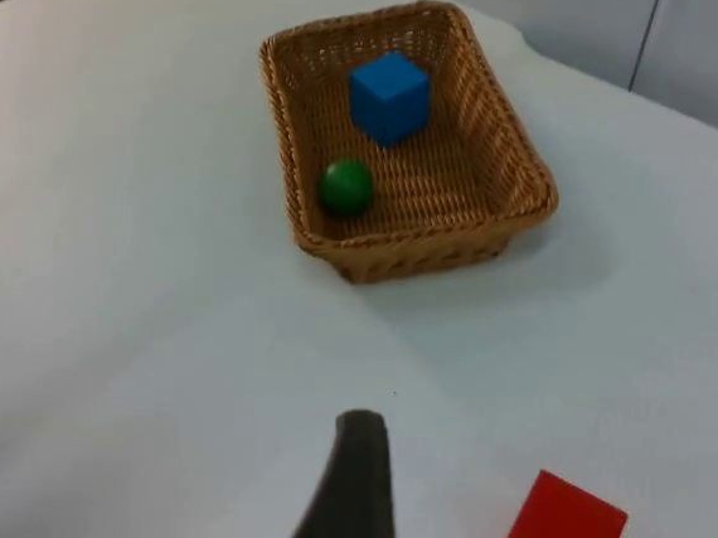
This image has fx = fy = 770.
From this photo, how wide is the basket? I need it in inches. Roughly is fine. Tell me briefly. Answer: About 7in.
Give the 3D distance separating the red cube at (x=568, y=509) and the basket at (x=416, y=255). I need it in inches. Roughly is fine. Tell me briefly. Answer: Close to 8in.
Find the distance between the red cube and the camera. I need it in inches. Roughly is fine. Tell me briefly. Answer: Close to 16in.
